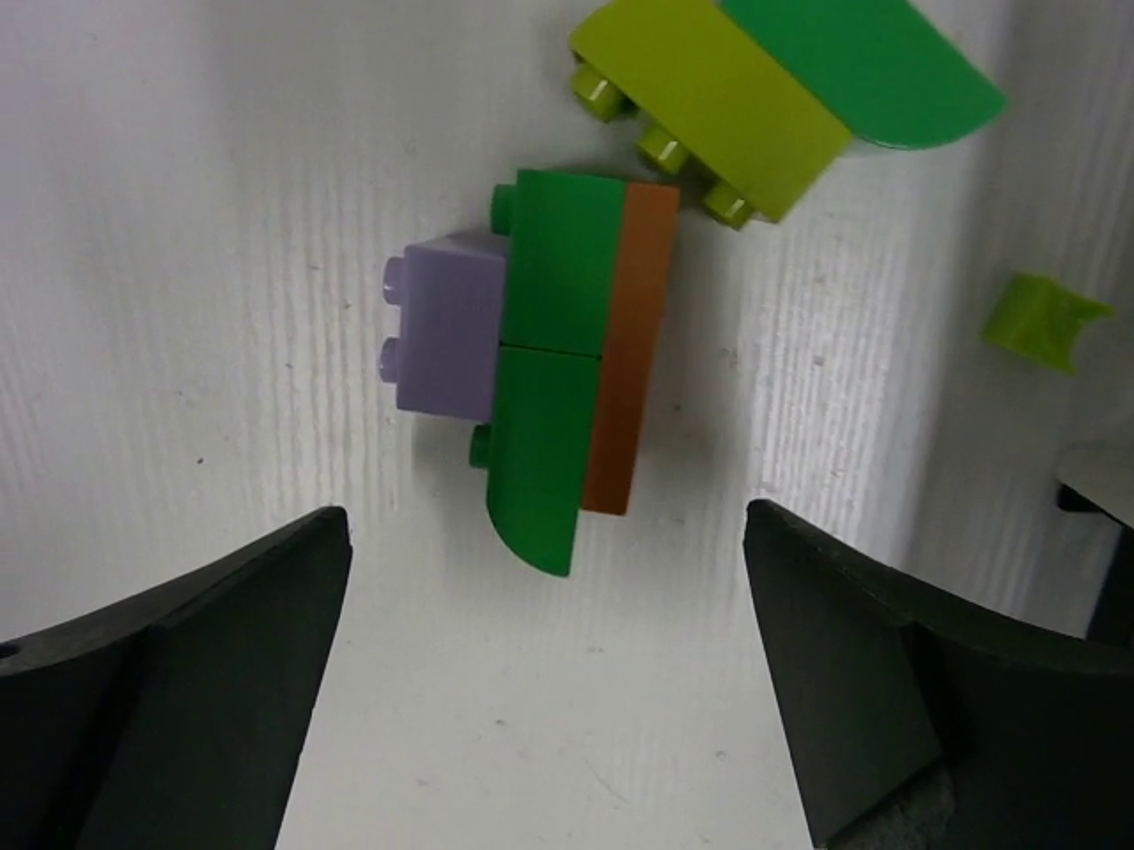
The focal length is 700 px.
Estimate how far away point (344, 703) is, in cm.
20.0
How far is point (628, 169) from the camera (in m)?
0.149
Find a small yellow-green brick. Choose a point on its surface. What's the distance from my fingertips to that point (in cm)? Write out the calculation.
Where the fingertips would meet: at (546, 520), depth ≈ 14.9 cm
Small yellow-green brick: at (1044, 319), depth ≈ 14.5 cm
Forward = object depth - fingertip depth = 14.5 - 14.9 = -0.4 cm
Right of the fingertips ≈ 10.5 cm
Down from the fingertips ≈ -4.2 cm
Total distance = sqrt(forward^2 + right^2 + down^2) = sqrt((-0.4)^2 + 10.5^2 + (-4.2)^2) = 11.3 cm
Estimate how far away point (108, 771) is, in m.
0.072
